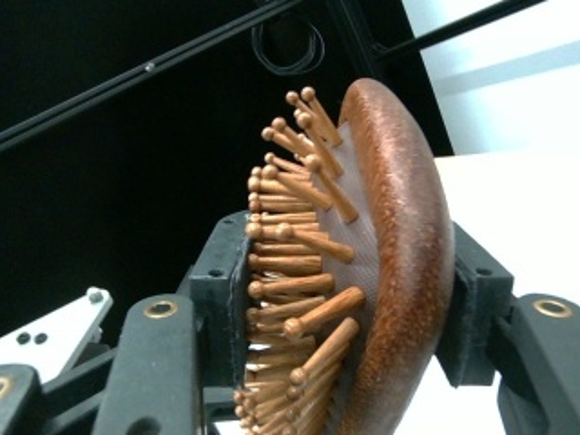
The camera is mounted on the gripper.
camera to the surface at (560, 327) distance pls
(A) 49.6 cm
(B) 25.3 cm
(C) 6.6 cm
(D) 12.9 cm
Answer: C
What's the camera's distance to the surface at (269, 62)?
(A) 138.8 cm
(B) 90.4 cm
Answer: A
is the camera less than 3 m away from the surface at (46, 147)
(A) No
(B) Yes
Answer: B
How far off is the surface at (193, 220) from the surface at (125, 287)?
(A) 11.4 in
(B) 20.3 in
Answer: A
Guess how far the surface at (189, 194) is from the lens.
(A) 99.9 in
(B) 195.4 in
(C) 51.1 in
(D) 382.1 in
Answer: C
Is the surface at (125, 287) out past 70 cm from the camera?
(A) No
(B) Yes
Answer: B
